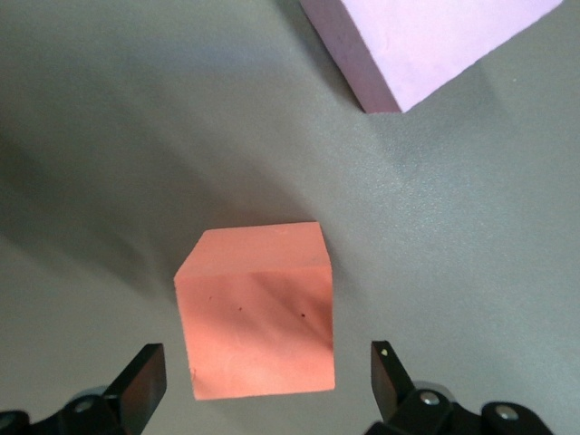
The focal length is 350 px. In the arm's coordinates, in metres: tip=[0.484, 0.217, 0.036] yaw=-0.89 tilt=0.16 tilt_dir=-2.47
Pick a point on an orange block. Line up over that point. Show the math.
Orange block: at (258, 311)
Going straight down, the gripper lands at: (269, 346)
Gap right in the image ≈ -0.003 m
Gap up in the image ≈ 0.027 m
Image right, in the arm's axes = (cos(yaw), sin(yaw)) = (cos(-0.89), sin(-0.89)) = (0.629, -0.777)
Image up, in the arm's axes = (-sin(yaw), cos(yaw)) = (0.777, 0.629)
Move = gap right × image right + gap up × image up = -0.003 × (0.629, -0.777) + 0.027 × (0.777, 0.629) = (0.019, 0.019) m
Goal = tip + move = (0.484, 0.217) + (0.019, 0.019) = (0.503, 0.236) m
Length of the move = √(0.019² + 0.019²) = 0.027 m
Already lined up (within 0.02 m)? 0.027 ≥ 0.02, so no
